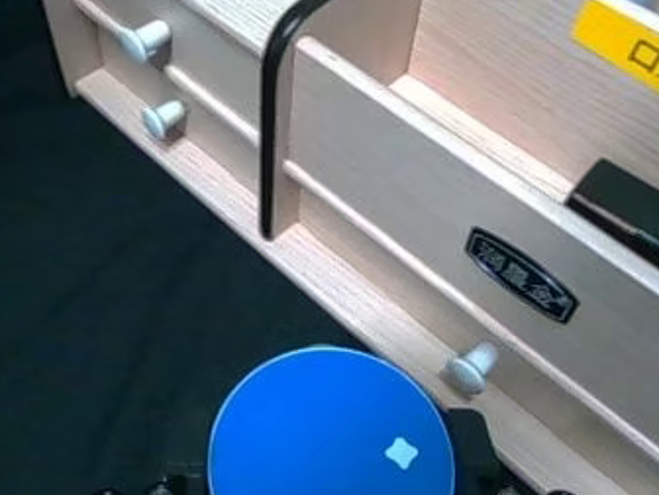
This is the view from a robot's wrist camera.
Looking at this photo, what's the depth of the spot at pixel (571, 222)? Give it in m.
About 0.17m
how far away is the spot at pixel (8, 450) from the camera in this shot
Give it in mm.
About 223mm
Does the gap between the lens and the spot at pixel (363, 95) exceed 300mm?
No
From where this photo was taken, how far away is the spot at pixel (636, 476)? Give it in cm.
About 21cm
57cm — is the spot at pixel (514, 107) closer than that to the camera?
Yes
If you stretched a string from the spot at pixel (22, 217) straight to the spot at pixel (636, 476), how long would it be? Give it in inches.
About 8in
